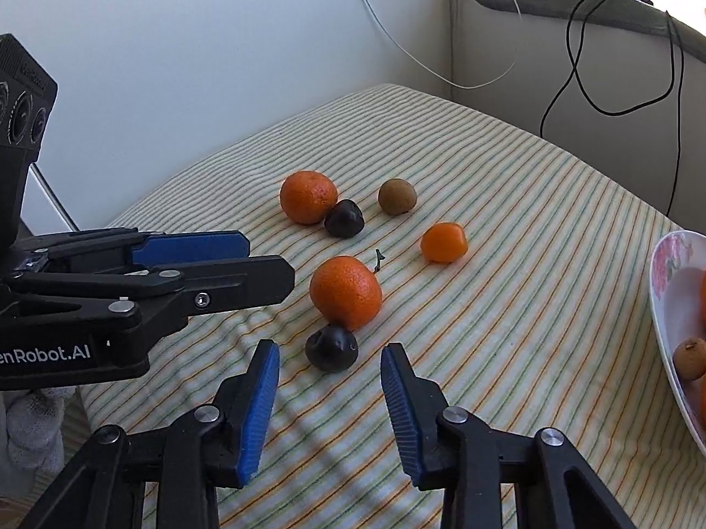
What's the minimum gripper opening that fits around the small brown fruit located at x=398, y=196 in centimetres?
Answer: 2.6
How far does the small brown fruit located at x=398, y=196 lie from the point of view of this shot in centimetres?
Answer: 21.7
